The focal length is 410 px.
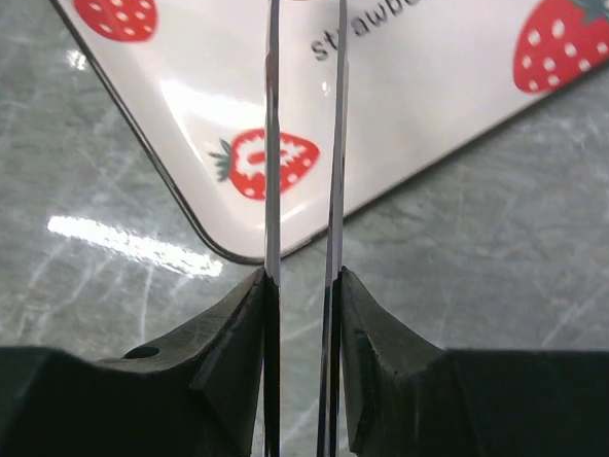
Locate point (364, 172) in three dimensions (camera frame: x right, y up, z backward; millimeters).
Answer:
(40, 37, -266)

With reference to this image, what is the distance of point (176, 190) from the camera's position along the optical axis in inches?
10.02

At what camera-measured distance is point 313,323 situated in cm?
28.3

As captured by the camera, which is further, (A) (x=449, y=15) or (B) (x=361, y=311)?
(A) (x=449, y=15)

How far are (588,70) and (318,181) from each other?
0.20 meters

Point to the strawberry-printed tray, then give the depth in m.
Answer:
(423, 98), 0.262 m

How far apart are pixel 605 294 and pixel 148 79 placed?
1.135 ft

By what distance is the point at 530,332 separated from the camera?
0.28 m

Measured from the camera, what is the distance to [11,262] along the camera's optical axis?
0.922ft

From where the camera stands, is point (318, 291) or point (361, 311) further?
point (318, 291)

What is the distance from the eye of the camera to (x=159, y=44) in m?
0.26

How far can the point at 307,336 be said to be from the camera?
0.932 feet

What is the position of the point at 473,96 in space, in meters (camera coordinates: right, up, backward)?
(0.111, 0.087, -0.261)

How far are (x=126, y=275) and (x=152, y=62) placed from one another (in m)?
0.14

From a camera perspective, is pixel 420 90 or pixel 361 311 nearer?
pixel 361 311

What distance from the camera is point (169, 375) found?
0.05m

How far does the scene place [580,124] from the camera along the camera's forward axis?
0.27 meters

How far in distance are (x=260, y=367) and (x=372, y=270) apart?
0.544 ft
